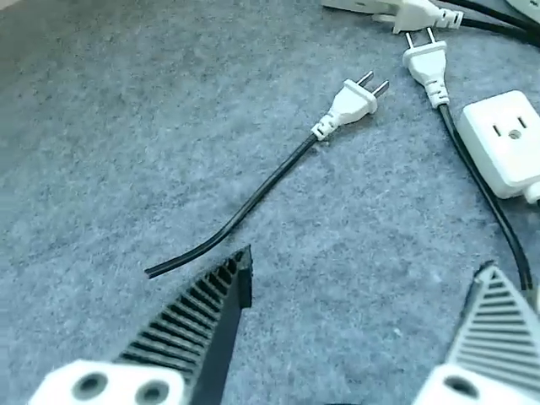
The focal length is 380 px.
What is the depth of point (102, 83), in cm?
29.7
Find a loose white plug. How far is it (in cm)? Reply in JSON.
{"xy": [353, 99], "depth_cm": 21.8}
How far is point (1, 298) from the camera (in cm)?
24.3
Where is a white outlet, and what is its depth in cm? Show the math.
Pixel: (506, 140)
Edges: (498, 94), (498, 197)
Span in the image = 197 - 94 = 103 px
Actual span ≈ 5.1 cm
Depth = focal length · actual span / span in the image = 380 · 5.1 / 103 = 18.8 cm
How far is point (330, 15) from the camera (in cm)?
26.4
